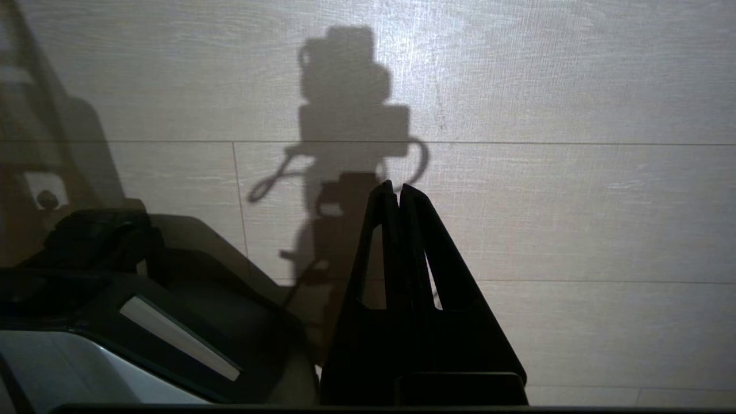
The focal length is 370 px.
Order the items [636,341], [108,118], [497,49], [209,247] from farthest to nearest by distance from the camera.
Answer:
1. [636,341]
2. [209,247]
3. [108,118]
4. [497,49]

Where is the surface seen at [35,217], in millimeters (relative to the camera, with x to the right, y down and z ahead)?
(-452, 12, 499)

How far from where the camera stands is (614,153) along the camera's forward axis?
0.452m

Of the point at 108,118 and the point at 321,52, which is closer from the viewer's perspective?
the point at 321,52

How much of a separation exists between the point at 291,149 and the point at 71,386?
11.96 inches

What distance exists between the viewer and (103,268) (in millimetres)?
386

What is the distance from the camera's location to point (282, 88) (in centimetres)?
43.3

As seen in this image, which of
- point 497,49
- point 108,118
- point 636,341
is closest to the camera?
point 497,49

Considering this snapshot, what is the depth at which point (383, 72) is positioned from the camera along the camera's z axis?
42.4 cm

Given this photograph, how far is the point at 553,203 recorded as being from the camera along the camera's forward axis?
478 mm

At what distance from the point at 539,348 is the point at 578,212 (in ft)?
0.739

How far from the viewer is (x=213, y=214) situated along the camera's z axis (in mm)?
496

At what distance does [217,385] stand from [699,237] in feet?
2.000

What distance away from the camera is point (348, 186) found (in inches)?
18.76

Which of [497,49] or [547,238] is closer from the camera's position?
[497,49]

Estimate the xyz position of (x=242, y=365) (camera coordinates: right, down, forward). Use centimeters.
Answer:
(-12.0, 14.8, 34.7)

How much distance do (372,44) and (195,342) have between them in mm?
349

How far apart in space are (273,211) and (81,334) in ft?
0.848

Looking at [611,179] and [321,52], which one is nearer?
[321,52]

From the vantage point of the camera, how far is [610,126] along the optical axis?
44.0 cm

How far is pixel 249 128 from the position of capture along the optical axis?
0.451 m

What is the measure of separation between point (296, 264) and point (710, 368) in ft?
2.194

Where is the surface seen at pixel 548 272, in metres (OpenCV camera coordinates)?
(0.246, 0.089, 0.517)
